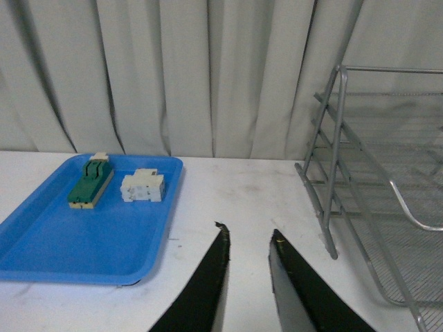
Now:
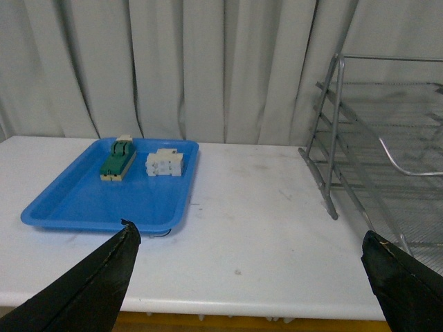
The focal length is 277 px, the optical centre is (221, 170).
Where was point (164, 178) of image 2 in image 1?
[142, 205]
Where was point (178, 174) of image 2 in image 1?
[158, 200]
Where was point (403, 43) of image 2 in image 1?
[415, 47]
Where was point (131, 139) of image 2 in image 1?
[106, 157]
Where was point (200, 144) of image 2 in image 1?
[185, 159]
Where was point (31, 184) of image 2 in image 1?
out of view
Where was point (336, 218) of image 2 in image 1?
[335, 257]
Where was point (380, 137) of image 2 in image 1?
[391, 181]
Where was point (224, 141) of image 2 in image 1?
[213, 155]
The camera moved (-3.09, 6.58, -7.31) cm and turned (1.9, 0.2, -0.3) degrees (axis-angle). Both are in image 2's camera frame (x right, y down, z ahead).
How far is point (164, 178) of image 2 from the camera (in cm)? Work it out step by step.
Same point in image 1: (142, 205)
Lens distortion: small
Corrected for the turn = (142, 205) rotated by (-1.9, -0.2, 0.3) degrees = (140, 214)
Disparity in y = 214 - 178 = 36 px
Pixels from centre = 214 - 170 = 44 px
Depth = (focal length * move down - pixels from centre * move ahead) / disparity = (277 * 6.58 - 44 * (-7.31)) / 36 = (1822.66 - (-321.64)) / 36 = 2144.3 / 36 = 59.6 cm
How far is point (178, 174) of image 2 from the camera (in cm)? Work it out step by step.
Same point in image 1: (158, 200)
Lens distortion: small
Corrected for the turn = (158, 200) rotated by (-1.9, -0.2, 0.3) degrees = (157, 209)
Disparity in y = 209 - 174 = 35 px
Pixels from centre = 209 - 170 = 39 px
Depth = (focal length * move down - pixels from centre * move ahead) / disparity = (277 * 6.58 - 39 * (-7.31)) / 35 = (1822.66 - (-285.09)) / 35 = 2107.75 / 35 = 60.2 cm
